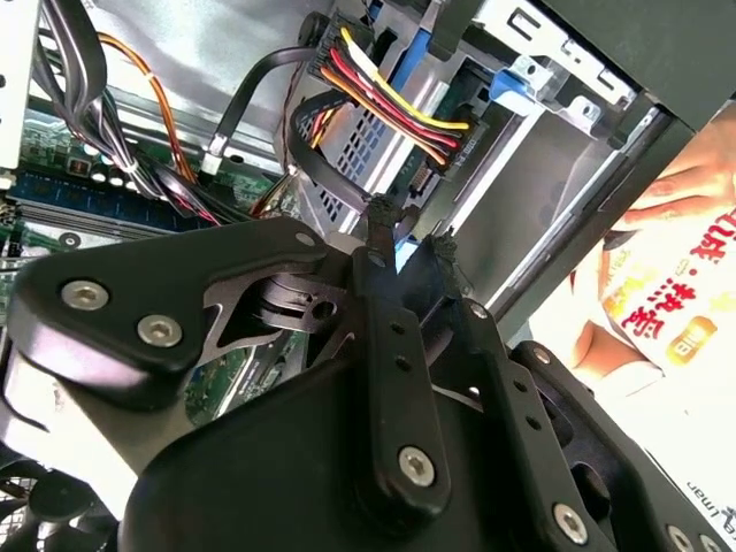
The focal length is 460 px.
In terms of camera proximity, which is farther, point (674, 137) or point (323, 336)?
point (674, 137)

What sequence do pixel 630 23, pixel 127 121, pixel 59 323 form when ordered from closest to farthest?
pixel 59 323 < pixel 630 23 < pixel 127 121

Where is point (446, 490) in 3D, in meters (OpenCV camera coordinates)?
(0.011, 0.030, 0.064)

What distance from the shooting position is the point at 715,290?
1.949ft

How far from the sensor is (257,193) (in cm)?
31.5

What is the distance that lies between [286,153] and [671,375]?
612mm

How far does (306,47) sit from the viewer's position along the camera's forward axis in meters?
0.233

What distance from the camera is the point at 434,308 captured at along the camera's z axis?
12.8cm

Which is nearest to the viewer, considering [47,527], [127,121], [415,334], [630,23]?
[415,334]

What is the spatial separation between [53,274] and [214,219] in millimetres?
186

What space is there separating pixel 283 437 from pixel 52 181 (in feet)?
0.852

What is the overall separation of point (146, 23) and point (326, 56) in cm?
14.6

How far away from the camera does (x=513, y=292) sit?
223 mm

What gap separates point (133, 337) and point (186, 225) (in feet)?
0.781

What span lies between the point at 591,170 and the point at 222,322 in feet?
0.560

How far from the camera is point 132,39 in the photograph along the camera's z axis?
0.805 ft

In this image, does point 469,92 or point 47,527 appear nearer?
point 469,92

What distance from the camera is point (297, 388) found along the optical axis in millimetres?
77

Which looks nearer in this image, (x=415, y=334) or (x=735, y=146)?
(x=415, y=334)

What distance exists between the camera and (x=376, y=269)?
113 millimetres

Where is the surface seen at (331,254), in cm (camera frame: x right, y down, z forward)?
(-0.9, -0.5, 11.9)

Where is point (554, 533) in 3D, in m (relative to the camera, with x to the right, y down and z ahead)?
(0.026, 0.036, 0.063)

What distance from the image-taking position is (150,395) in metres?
0.067
